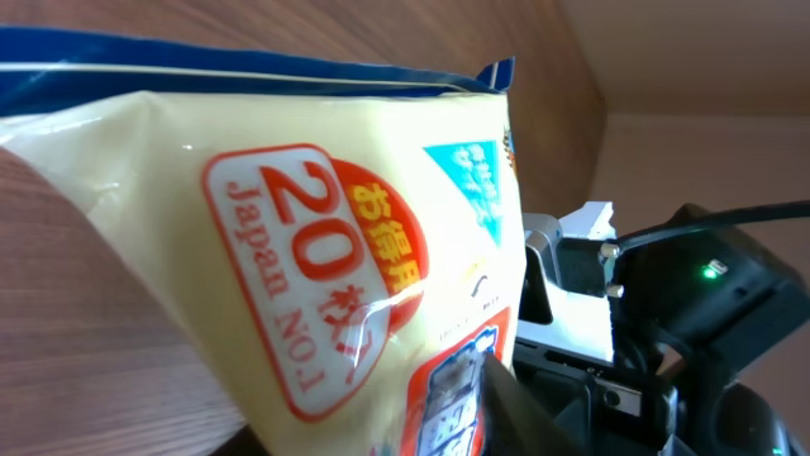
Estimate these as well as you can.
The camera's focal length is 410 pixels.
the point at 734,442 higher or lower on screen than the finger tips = lower
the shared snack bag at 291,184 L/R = left
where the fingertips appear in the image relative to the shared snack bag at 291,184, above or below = below
